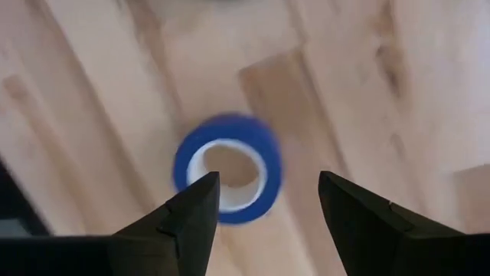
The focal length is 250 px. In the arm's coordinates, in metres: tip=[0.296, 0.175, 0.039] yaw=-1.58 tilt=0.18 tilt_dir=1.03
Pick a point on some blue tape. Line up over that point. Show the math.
Blue tape: at (227, 169)
Spot straight below the gripper: (278, 150)
Error right in the image ≈ -0.037 m
Error up in the image ≈ -0.021 m
Image right, in the arm's axes = (cos(yaw), sin(yaw)) = (cos(-1.58), sin(-1.58)) = (-0.009, -1.000)
Image up, in the arm's axes = (-sin(yaw), cos(yaw)) = (1.000, -0.009)
Move = error right × image right + error up × image up = -0.037 × (-0.009, -1.000) + (-0.021) × (1.000, -0.009) = (-0.021, 0.037) m
Goal = tip + move = (0.296, 0.175) + (-0.021, 0.037) = (0.275, 0.212) m
Length of the move = √((-0.021)² + 0.037²) = 0.043 m
Lined up before the move (within 0.02 m)? 0.043 ≥ 0.02, so no
